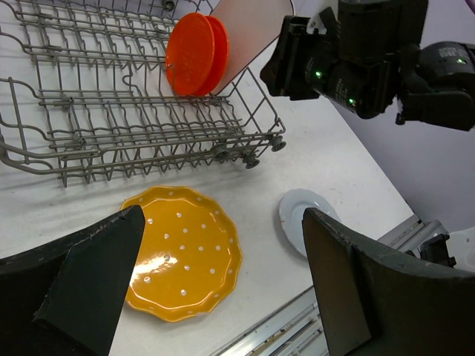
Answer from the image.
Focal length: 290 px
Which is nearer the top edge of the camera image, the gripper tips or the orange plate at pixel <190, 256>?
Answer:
the gripper tips
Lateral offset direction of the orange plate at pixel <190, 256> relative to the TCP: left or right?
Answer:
left
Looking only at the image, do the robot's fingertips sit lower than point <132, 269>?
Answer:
no
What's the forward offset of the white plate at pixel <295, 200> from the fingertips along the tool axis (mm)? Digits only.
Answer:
248
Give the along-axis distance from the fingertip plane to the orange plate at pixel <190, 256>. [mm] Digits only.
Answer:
102
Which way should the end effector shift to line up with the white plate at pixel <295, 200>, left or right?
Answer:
right
